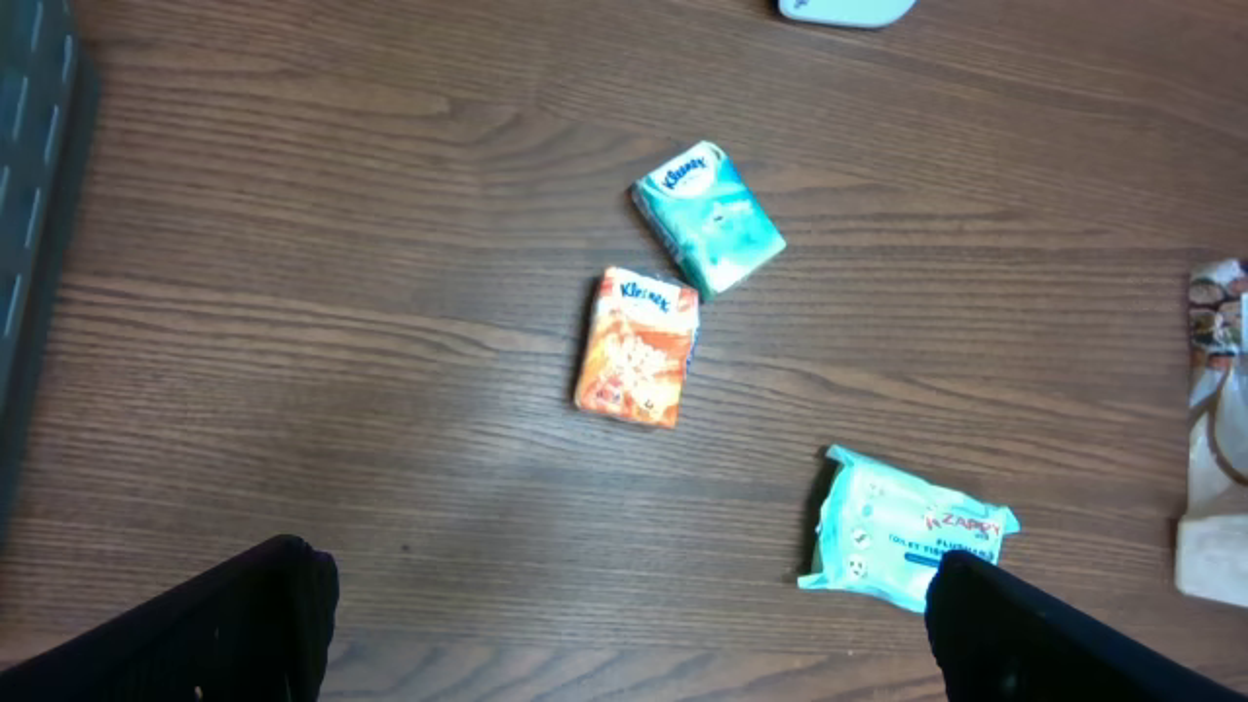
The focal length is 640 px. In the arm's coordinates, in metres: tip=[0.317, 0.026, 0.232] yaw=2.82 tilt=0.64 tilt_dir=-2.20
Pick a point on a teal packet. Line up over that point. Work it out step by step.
Teal packet: pixel (894, 519)
Spot straight below the gripper: (521, 486)
Gap right in the picture ≈ 0.200 m
Gap up in the picture ≈ -0.018 m
Picture right, in the arm's axes = (cos(yaw), sin(yaw)) = (cos(2.82), sin(2.82)) = (-0.949, 0.316)
Picture up, in the arm's axes = (-sin(yaw), cos(yaw)) = (-0.316, -0.949)
Move = gap right × picture right + gap up × picture up = 0.200 × (-0.949, 0.316) + (-0.018) × (-0.316, -0.949) = (-0.184, 0.080) m
Goal = tip + move = (0.317, 0.026) + (-0.184, 0.080) = (0.133, 0.106) m
Distance to move = √((-0.184)² + 0.080²) = 0.201 m
Lined up before moving (within 0.02 m)? 0.201 ≥ 0.02, so no
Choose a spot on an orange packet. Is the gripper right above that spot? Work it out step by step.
Orange packet: pixel (644, 324)
Spot straight below the gripper: (521, 486)
Gap right in the picture ≈ 0.056 m
Gap up in the picture ≈ 0.081 m
Picture right, in the arm's axes = (cos(yaw), sin(yaw)) = (cos(2.82), sin(2.82)) = (-0.949, 0.316)
Picture up, in the arm's axes = (-sin(yaw), cos(yaw)) = (-0.316, -0.949)
Move = gap right × picture right + gap up × picture up = 0.056 × (-0.949, 0.316) + 0.081 × (-0.316, -0.949) = (-0.079, -0.059) m
Goal = tip + move = (0.317, 0.026) + (-0.079, -0.059) = (0.238, -0.033) m
Distance to move = √((-0.079)² + (-0.059)²) = 0.099 m
Lined up (within 0.02 m)? 0.099 ≥ 0.02, so no
